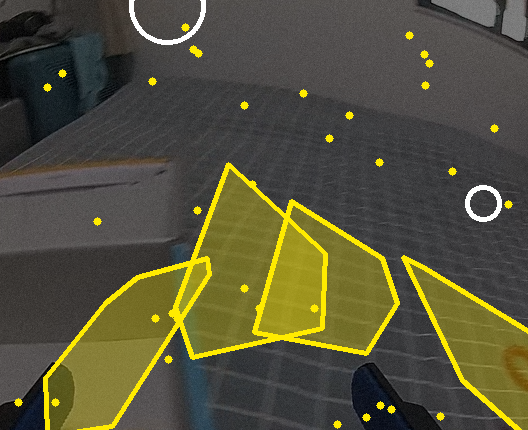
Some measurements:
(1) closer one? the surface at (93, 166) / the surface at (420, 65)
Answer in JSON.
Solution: {"estimate": "surface at (93, 166)"}
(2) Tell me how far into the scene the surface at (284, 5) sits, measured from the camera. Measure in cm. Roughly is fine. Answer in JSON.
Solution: {"estimate_cm": 100}
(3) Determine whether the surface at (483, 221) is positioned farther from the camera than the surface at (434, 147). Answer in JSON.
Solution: {"estimate": false}
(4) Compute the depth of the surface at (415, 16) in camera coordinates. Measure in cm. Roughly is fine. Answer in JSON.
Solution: {"estimate_cm": 92}
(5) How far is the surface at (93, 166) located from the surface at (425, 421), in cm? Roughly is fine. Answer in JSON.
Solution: {"estimate_cm": 50}
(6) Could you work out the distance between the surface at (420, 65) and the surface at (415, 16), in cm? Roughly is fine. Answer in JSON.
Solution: {"estimate_cm": 17}
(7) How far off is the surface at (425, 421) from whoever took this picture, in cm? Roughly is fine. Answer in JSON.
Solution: {"estimate_cm": 7}
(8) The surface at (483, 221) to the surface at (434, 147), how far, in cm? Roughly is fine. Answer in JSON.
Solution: {"estimate_cm": 32}
